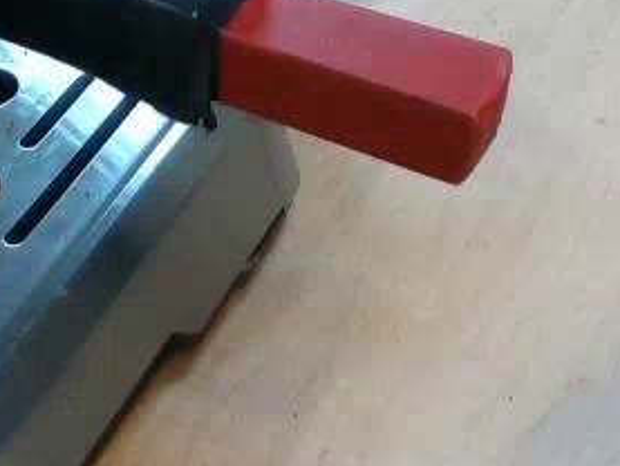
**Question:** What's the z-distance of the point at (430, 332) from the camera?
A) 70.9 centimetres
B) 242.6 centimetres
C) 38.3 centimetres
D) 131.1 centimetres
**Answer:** C

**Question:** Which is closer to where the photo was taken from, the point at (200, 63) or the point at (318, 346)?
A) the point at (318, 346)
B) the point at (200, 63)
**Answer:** B

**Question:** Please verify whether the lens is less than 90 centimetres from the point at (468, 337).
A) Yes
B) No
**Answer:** A

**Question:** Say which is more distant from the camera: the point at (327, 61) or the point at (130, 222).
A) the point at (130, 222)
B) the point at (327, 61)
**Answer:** A

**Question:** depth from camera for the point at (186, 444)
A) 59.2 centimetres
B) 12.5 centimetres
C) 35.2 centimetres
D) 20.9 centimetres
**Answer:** C

